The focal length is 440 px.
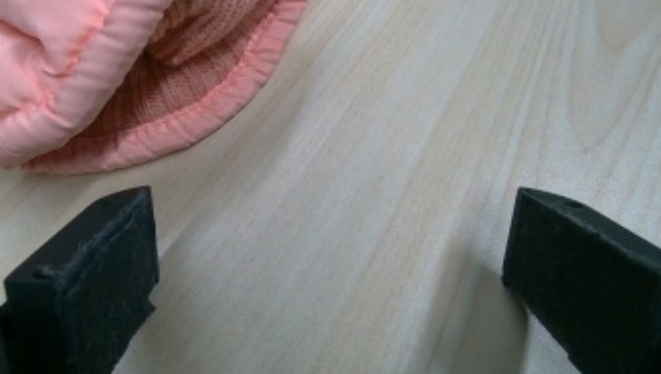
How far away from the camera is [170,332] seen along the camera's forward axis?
94mm

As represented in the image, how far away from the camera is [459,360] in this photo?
97 mm

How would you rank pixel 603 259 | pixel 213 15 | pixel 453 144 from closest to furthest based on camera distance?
pixel 603 259 → pixel 213 15 → pixel 453 144

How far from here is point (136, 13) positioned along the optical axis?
7.7 cm

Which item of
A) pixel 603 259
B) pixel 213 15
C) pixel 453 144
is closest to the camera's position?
pixel 603 259

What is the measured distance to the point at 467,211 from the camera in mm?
114

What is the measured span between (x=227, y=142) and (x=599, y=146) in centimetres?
10.2

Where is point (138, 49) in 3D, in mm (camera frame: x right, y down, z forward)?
(-36, -26, 79)

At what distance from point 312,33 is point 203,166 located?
5.7 cm

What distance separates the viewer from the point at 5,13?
7.7 cm

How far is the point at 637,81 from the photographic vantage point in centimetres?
13.9

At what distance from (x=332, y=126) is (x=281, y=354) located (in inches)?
2.41

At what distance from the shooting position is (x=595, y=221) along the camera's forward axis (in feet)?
0.251

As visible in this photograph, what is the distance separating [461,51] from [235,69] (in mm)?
70

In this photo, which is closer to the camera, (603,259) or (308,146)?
(603,259)

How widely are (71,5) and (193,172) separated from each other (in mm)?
48

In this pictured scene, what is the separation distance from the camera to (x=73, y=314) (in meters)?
0.057

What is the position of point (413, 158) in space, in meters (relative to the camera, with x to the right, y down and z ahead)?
(0.022, -0.008, 0.120)

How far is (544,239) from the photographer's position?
83 mm

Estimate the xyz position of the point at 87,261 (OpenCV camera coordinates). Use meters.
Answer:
(-0.036, 0.011, 0.062)

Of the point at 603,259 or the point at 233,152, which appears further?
the point at 233,152

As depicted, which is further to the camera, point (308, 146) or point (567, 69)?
point (567, 69)

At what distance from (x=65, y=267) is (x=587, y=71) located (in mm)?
148
